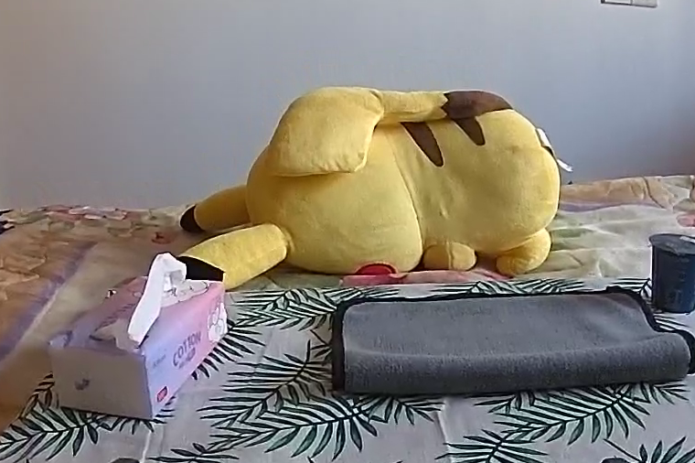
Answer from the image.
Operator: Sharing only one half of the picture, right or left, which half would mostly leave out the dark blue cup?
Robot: left
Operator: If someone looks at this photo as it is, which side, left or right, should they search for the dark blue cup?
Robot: right
